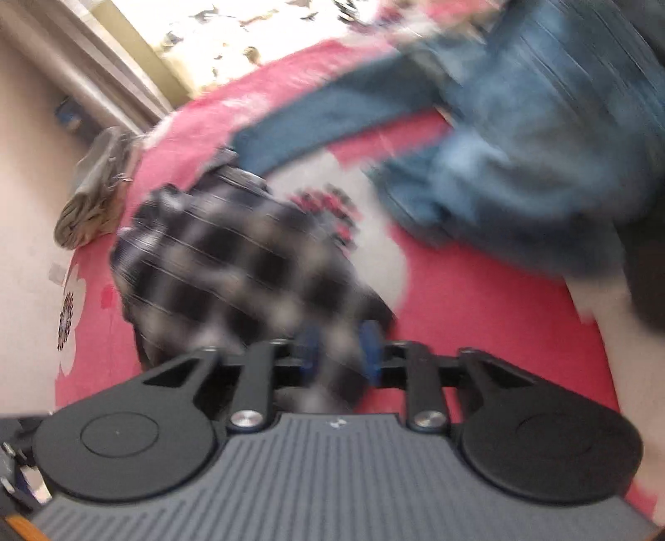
Measured in 3D, the distance from the spot at (x=258, y=365) to the spot at (x=305, y=348) is 2.3 cm.
Between the spot at (x=419, y=47) and the spot at (x=367, y=270), the one that lies farther from the camera is the spot at (x=419, y=47).
Looking at the spot at (x=114, y=232) and the spot at (x=305, y=348), what sits nearer the lens is the spot at (x=305, y=348).
In the real scene, the spot at (x=419, y=47) and the spot at (x=438, y=362) are separated by 42.9 cm, point to point.
The spot at (x=438, y=362) appears at a camera distance of 9.1 cm.
The spot at (x=478, y=230) is more remote from the camera than the spot at (x=258, y=365) by 14.4 cm.
